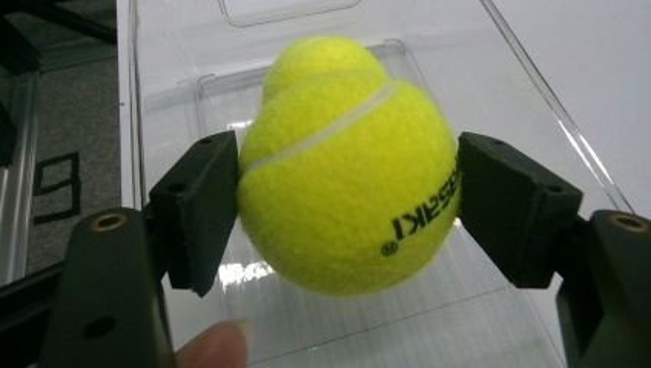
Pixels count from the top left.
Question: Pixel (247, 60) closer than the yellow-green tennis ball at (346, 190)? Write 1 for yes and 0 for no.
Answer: 0

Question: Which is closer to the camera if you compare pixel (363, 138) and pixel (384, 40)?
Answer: pixel (363, 138)

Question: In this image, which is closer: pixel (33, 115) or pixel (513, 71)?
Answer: pixel (513, 71)

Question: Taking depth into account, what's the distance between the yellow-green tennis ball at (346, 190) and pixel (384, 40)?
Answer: 8.1 inches

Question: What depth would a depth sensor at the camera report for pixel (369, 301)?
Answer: 6.4 inches

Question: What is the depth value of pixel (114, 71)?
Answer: 44.3 inches

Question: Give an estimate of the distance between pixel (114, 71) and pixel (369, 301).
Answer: 50.9 inches

